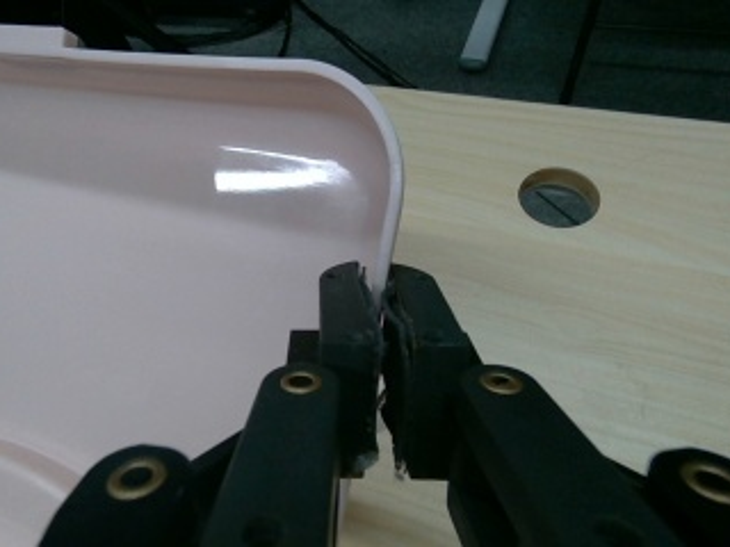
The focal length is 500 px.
the spot at pixel <722, 320> observed depth:
279 millimetres
the spot at pixel <430, 434> z distance from camera:
79 millimetres
nearest pick (the spot at pixel <576, 140>, the spot at pixel <62, 162>):
The spot at pixel <62, 162>
the spot at pixel <124, 356> z distance from camera:
185 millimetres
viewer distance to the spot at pixel <149, 219>:
179 millimetres
the spot at pixel <226, 231> camera range:
171 millimetres
